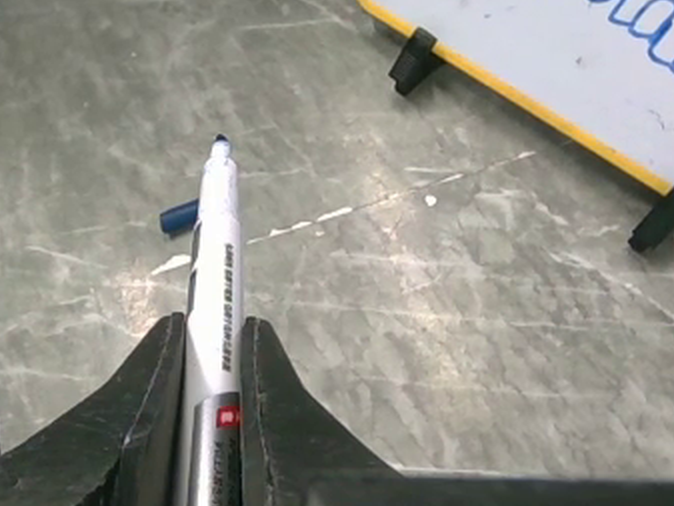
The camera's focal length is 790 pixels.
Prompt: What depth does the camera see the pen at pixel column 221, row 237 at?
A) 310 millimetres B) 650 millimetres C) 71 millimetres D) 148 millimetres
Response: D)

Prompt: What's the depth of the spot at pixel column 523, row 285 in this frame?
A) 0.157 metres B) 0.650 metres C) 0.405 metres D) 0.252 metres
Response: C)

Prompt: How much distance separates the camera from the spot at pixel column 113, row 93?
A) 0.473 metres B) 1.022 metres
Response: A)

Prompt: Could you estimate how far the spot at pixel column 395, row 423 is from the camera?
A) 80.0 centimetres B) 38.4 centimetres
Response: B)

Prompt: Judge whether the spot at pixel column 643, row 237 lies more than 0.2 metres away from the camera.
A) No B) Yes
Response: B)

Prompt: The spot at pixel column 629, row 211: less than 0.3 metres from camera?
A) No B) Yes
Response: A)

